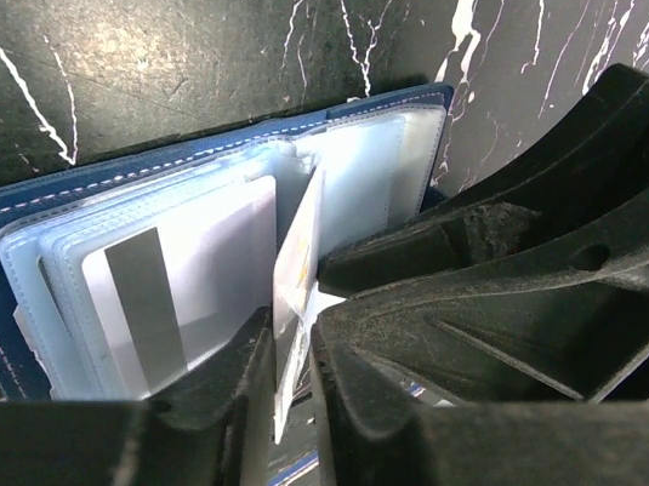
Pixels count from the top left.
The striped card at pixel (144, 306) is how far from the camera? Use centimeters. Roughly 11.6 cm.
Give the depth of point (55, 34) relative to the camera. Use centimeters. It's roughly 8.7 cm from the lens.
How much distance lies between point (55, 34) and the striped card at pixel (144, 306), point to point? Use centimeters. Roughly 6.2 cm in a straight line.
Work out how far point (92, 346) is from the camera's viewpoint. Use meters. It's 0.112 m away.
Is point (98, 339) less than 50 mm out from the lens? no
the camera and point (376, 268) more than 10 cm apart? yes
